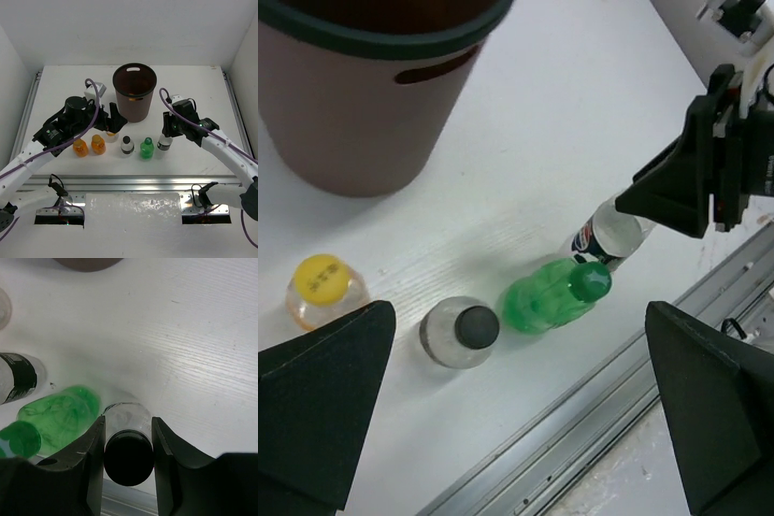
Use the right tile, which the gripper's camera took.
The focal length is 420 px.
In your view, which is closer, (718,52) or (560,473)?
(560,473)

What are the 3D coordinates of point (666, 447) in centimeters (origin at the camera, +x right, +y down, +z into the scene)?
(17.3, 21.7, 46.7)

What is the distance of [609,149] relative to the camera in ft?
1.853

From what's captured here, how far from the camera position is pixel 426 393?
40.1 centimetres

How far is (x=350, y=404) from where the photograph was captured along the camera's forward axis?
118 millimetres

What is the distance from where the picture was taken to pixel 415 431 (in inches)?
15.35

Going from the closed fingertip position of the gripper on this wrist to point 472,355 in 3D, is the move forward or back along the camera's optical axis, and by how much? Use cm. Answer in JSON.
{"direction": "forward", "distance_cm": 17.8}

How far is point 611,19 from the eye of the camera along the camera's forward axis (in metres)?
0.638

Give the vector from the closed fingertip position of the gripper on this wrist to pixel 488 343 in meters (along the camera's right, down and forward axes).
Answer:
(-0.020, 0.043, 0.152)

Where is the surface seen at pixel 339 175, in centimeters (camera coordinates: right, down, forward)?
(-15.6, -7.3, 37.8)

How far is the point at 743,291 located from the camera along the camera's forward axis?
0.585m

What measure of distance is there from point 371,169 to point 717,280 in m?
0.467

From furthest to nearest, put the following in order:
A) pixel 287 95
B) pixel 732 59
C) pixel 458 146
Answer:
pixel 732 59, pixel 458 146, pixel 287 95

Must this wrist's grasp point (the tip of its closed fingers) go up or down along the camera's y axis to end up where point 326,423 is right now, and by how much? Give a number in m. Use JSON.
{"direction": "down", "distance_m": 0.023}

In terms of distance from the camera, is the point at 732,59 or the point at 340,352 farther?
the point at 732,59

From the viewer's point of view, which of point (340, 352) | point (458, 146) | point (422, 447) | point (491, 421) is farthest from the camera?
point (458, 146)

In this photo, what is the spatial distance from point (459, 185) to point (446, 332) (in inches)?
8.07

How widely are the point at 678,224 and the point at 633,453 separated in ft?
0.907

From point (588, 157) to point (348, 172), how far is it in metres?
0.305

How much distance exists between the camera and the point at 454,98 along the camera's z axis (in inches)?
13.15

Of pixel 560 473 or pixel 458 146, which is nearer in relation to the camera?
pixel 560 473

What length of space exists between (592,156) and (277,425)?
1.694ft

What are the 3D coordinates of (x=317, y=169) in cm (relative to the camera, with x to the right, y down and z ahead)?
(-17.4, -7.8, 37.5)

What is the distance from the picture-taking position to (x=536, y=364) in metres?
0.447

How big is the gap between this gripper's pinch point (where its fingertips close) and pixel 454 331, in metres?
0.170

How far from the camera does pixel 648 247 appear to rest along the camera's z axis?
0.543 meters

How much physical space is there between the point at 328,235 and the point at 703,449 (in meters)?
0.392
